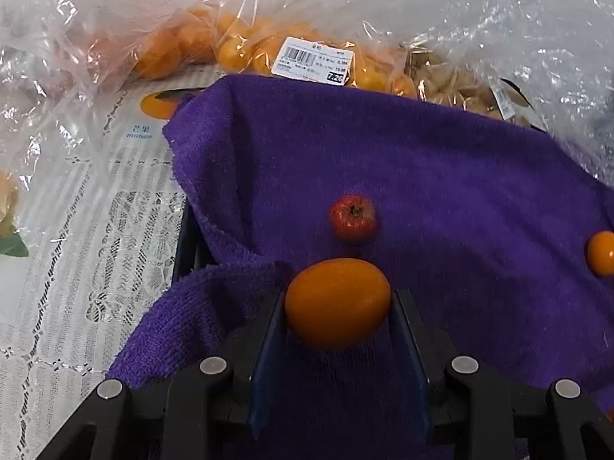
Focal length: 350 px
### To push the purple towel at [487, 216] off the nearer of the photo's left and right edges, which side of it do I poke, left or right?
left

### Should a person facing the camera turn left to look at the purple towel at [487, 216]?
yes

